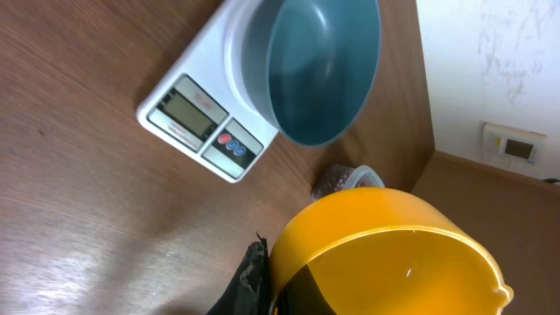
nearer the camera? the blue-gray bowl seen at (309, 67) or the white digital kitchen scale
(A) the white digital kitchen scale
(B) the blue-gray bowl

A

